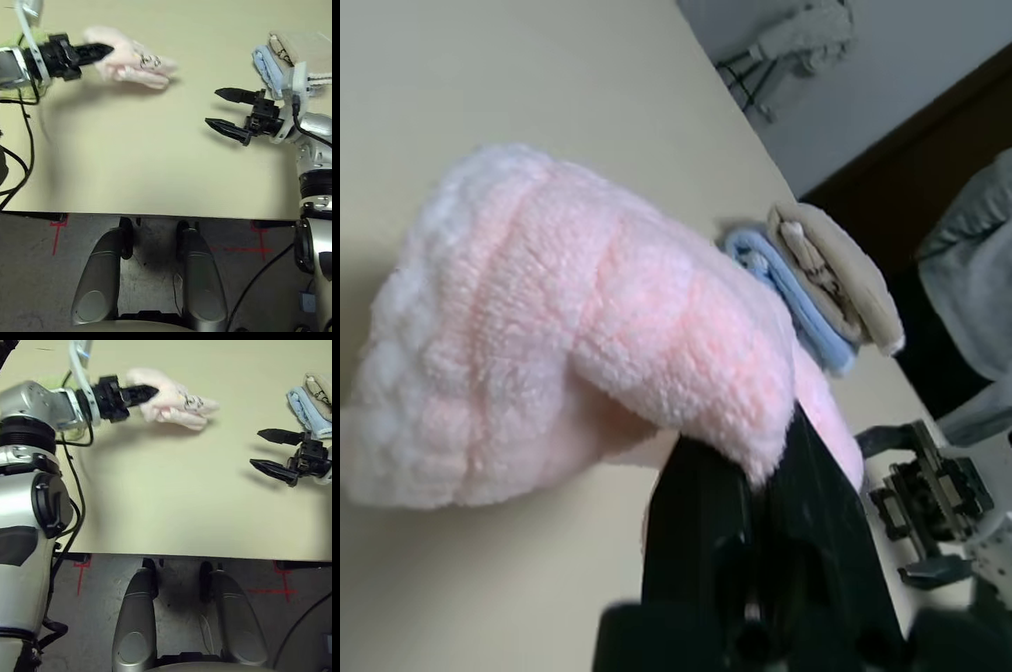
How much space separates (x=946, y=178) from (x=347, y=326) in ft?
6.074

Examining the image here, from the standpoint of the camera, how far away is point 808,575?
0.232 feet

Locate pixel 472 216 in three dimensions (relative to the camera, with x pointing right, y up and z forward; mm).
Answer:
(-31, 18, 85)

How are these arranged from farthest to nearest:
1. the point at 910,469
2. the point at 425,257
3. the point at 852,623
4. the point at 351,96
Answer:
the point at 910,469 > the point at 351,96 > the point at 425,257 > the point at 852,623

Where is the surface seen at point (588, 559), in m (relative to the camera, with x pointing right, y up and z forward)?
(-0.037, -0.095, 0.234)

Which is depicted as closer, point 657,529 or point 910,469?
point 657,529

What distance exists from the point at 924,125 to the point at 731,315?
1.935 m

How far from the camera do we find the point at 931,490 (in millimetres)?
409

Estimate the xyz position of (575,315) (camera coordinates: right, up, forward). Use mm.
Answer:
(-15, 3, 83)

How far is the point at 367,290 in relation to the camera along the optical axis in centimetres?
23.0

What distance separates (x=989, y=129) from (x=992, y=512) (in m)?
1.626

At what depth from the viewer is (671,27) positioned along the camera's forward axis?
0.805m

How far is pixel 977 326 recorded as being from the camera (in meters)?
1.183

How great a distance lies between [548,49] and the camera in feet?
1.545

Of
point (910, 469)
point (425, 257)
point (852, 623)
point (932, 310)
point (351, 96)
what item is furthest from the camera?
point (932, 310)

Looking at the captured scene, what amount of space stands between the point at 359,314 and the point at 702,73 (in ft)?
2.332

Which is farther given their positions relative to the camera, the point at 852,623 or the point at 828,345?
the point at 828,345

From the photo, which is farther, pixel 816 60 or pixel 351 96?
pixel 816 60

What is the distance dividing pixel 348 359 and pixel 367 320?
2.0 cm

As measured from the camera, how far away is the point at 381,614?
175 mm

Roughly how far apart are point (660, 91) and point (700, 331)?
0.606 m

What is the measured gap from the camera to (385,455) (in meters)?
0.092

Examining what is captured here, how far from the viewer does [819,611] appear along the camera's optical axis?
64 millimetres
